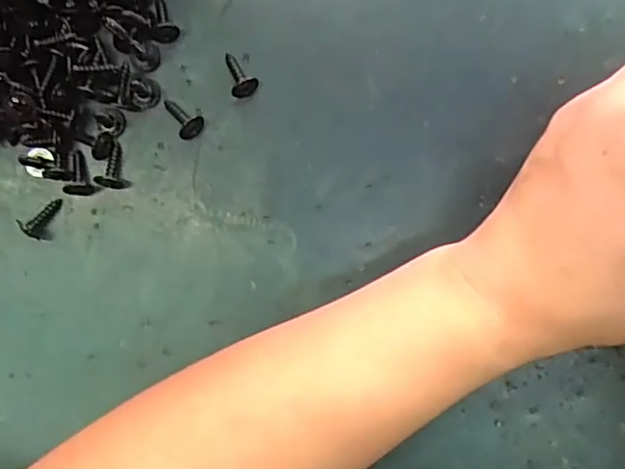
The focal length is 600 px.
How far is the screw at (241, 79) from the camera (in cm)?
27.8
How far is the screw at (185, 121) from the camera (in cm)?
27.8
